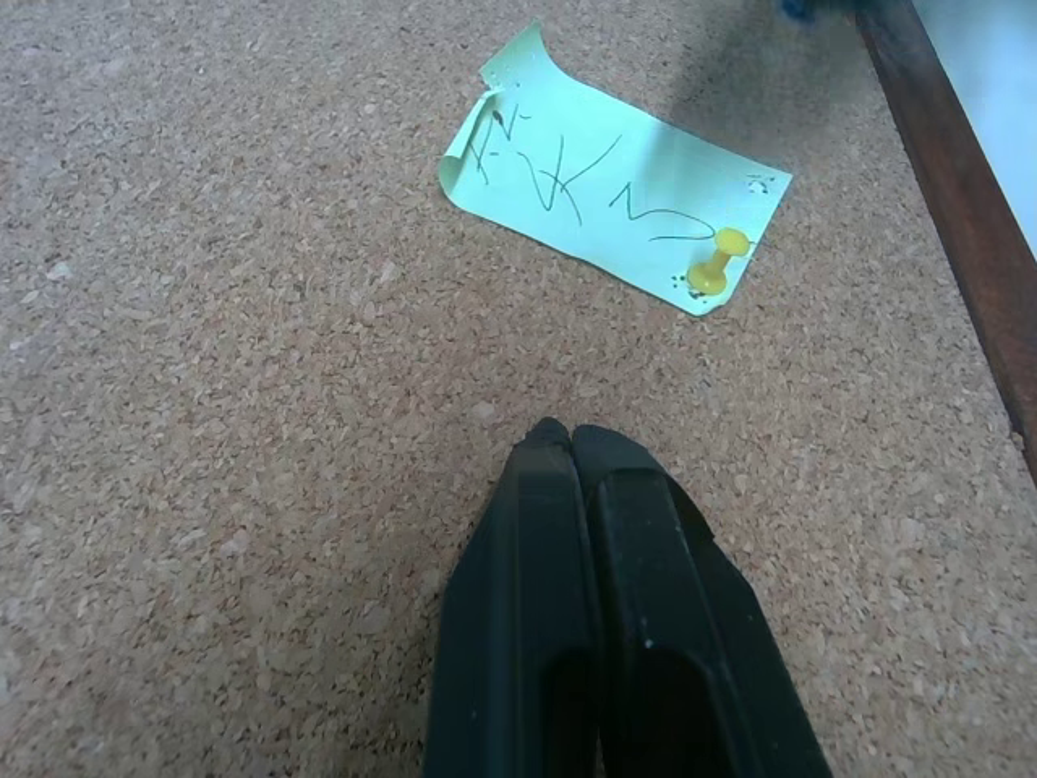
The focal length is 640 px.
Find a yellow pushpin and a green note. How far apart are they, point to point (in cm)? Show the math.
Yellow pushpin: at (707, 279), depth ≈ 12.8 cm
Green note: at (553, 161), depth ≈ 14.4 cm
Gap across the image ≈ 4.2 cm
Depth gap = 14.4 - 12.8 = 1.6 cm
Distance = √(gap across the image² + depth gap²) = √(4.2² + 1.6²) = 4.5 cm
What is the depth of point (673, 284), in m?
0.13
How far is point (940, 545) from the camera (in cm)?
10.3
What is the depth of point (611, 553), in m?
0.07
